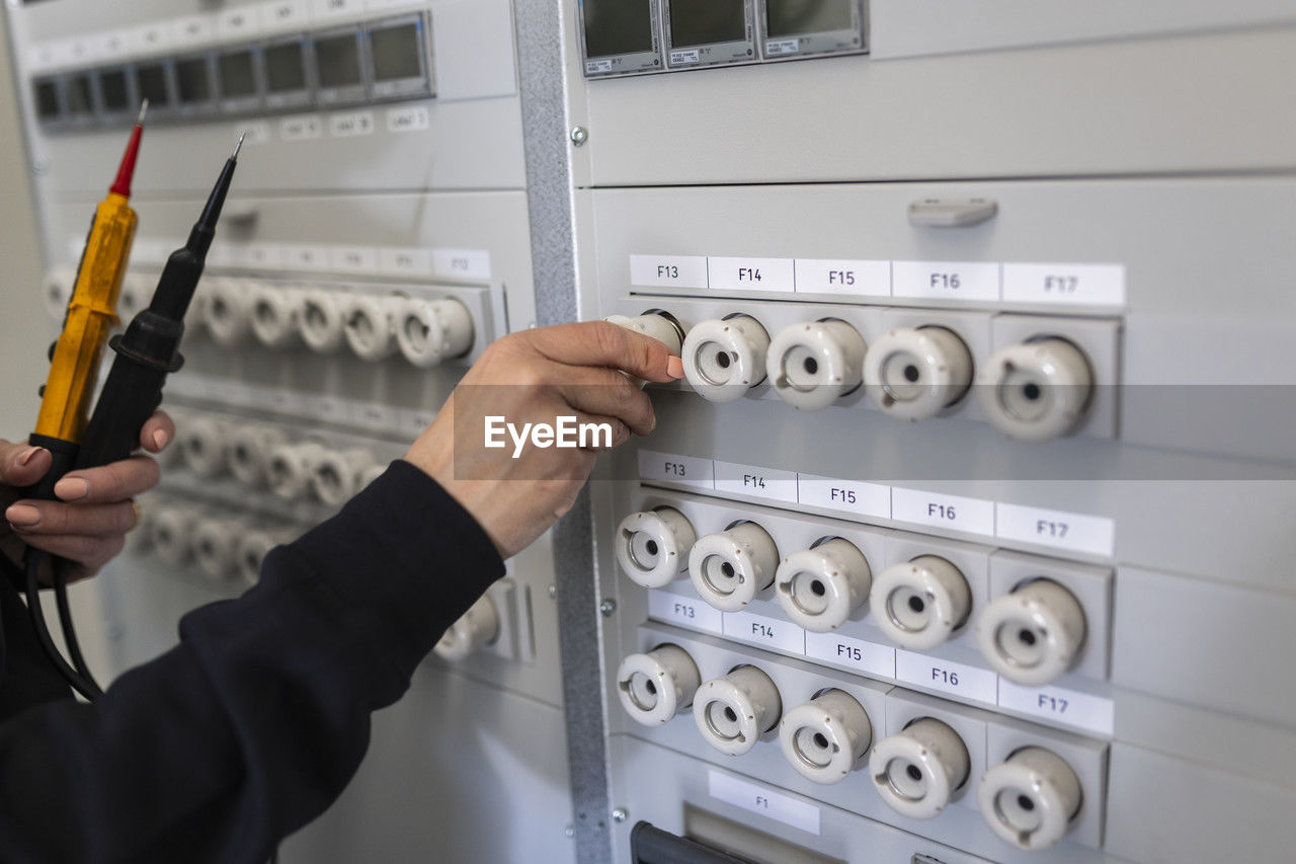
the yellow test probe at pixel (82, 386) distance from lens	0.726 metres
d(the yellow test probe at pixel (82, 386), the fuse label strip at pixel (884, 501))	0.387 metres
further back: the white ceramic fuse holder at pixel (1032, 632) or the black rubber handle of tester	the black rubber handle of tester
